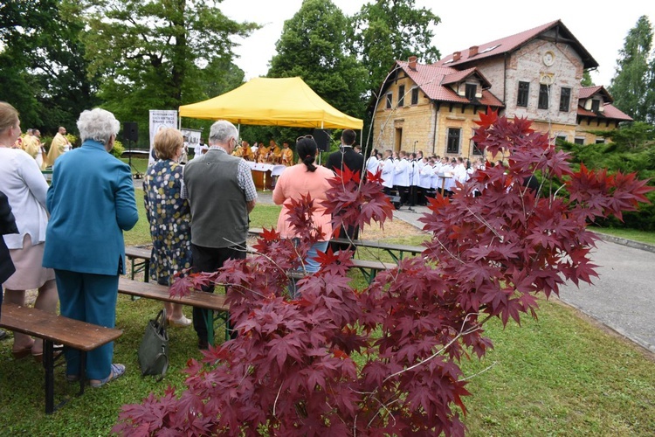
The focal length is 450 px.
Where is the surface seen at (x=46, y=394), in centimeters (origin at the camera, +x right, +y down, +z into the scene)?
(-190, 119, 308)

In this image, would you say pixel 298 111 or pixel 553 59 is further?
pixel 553 59

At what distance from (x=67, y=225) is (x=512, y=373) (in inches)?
149

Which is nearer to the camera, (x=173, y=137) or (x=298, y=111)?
(x=173, y=137)

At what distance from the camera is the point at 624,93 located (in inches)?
1756

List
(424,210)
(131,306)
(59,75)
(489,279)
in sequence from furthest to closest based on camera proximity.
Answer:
(59,75), (424,210), (131,306), (489,279)

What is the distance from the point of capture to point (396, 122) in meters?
37.8

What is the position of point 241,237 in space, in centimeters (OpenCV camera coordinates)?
(-74, 16, 391)

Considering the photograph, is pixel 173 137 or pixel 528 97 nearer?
pixel 173 137

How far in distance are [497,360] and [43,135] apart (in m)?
49.2

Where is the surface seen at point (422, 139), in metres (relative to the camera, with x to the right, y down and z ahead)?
(6.93, -5.78, 33.22)

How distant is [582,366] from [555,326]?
1.02m

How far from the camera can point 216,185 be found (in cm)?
370

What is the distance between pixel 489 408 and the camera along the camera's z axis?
3.46 m

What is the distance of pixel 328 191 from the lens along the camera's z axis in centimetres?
205

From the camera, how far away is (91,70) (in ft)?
79.2

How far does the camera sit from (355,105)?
39031 mm

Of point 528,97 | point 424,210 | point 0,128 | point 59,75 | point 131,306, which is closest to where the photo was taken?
point 0,128

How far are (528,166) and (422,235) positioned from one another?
832cm

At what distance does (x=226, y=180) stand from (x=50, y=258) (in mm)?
1364

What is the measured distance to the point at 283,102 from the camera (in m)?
12.8

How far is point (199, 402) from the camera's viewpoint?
76.4 inches

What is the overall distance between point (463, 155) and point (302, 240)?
3229 cm
